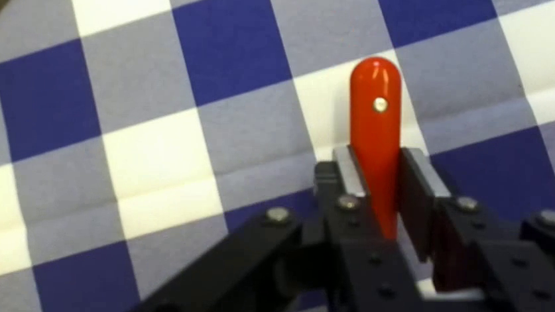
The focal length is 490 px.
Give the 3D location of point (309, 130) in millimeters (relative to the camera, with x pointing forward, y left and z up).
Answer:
(189, -13, 10)

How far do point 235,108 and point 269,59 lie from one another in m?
0.024

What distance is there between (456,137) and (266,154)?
7.2cm

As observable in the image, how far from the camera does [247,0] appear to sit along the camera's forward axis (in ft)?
0.643

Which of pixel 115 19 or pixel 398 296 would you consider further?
pixel 115 19

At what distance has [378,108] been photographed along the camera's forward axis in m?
0.160

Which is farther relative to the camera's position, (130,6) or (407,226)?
(130,6)

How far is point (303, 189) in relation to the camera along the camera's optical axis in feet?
0.618

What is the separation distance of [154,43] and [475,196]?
14.0cm

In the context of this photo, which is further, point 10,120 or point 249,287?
point 10,120

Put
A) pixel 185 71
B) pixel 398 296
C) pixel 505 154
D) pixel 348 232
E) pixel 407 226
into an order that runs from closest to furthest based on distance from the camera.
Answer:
1. pixel 398 296
2. pixel 348 232
3. pixel 407 226
4. pixel 505 154
5. pixel 185 71

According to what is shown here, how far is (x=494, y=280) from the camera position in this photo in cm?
9.6

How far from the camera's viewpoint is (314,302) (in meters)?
0.186

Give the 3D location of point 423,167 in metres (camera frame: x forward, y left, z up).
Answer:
(0.153, -0.046, -0.003)

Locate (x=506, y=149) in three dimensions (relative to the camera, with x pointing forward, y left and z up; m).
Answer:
(0.178, -0.085, 0.003)

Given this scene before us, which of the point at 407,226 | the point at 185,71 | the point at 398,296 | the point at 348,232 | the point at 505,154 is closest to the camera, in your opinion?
the point at 398,296

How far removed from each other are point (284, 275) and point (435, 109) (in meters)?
0.098

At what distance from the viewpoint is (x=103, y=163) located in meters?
0.201

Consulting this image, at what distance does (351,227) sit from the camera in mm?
118

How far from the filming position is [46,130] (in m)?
0.206

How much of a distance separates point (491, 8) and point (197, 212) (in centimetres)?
13.9

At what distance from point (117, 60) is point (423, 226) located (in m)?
0.139

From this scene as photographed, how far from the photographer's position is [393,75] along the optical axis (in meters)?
0.161
